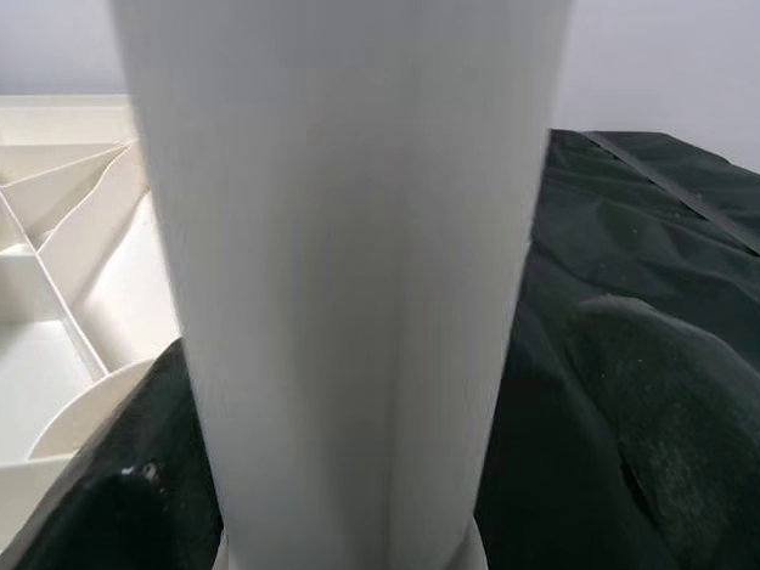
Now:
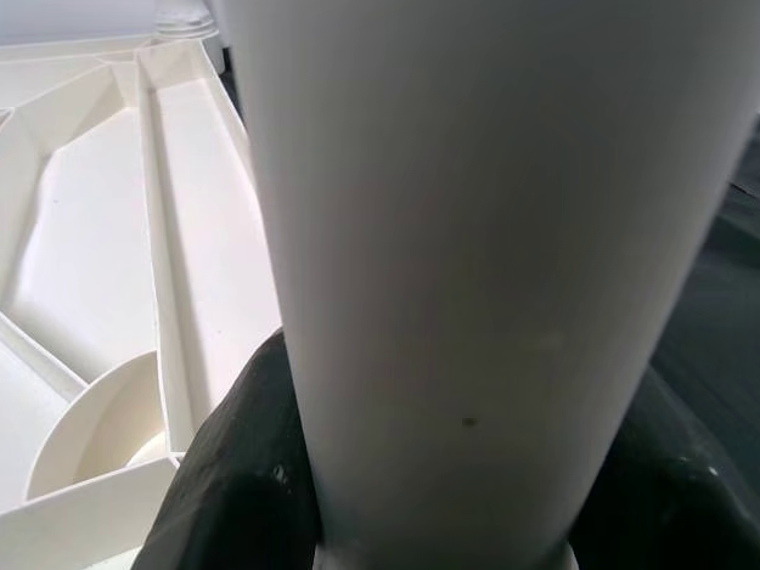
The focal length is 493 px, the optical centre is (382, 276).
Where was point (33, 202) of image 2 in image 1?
[128, 223]
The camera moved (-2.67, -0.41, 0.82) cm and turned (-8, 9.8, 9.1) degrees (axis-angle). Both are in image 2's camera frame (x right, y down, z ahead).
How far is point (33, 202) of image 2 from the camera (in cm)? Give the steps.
Same point in image 1: (128, 223)
Lens distortion: small
With the camera's turn undone = (128, 223) rotated by (8, -9.8, -9.1) degrees = (-9, 196)
Shift in x = -9 - 33 = -42 px
Pixels from centre = -9 - 382 = -391 px
Depth = (focal length * move right - pixels from centre * move ahead) / shift = (493 * (-2.67) - (-391) * 0.82) / (-42) = (-1316.31 - (-320.62)) / (-42) = -995.69 / (-42) = 23.7 cm
